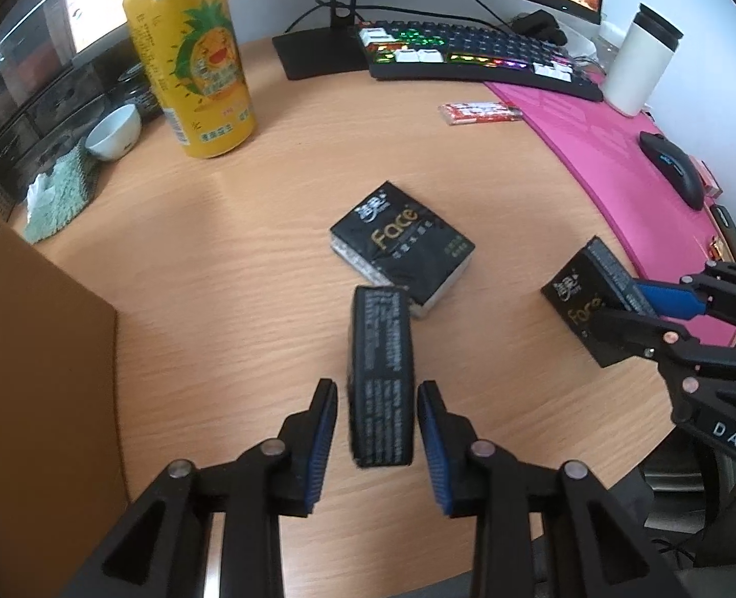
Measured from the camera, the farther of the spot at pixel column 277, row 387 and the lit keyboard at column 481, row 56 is the lit keyboard at column 481, row 56.
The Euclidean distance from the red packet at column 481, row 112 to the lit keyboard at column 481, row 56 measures 0.107 metres.
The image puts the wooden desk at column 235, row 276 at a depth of 0.164 metres.
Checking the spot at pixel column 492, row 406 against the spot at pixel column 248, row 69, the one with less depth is the spot at pixel column 492, row 406.
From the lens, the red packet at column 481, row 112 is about 0.216 metres away.
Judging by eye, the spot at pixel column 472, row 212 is 0.183 metres from the camera.
